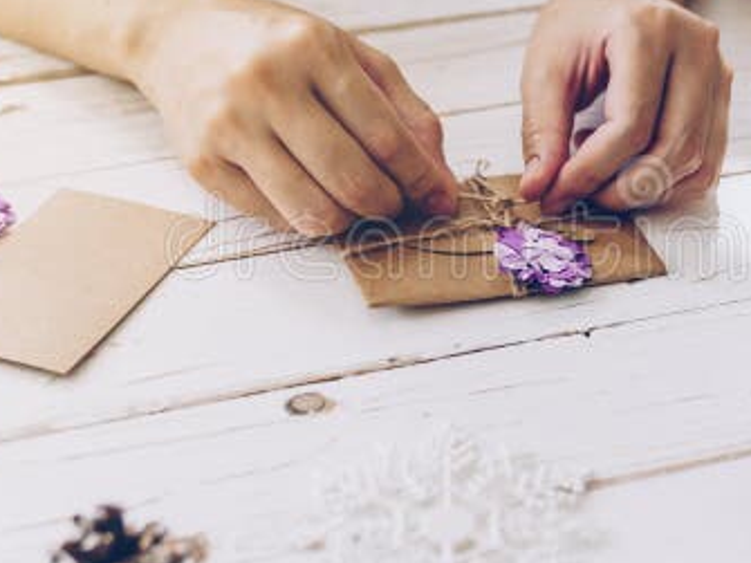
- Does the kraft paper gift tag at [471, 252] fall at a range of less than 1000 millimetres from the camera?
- Yes
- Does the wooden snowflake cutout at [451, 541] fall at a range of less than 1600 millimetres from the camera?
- Yes
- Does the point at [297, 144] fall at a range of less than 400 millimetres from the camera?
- No
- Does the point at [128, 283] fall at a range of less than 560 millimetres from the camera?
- No
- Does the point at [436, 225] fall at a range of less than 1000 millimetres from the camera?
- Yes
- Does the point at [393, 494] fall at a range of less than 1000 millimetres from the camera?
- Yes
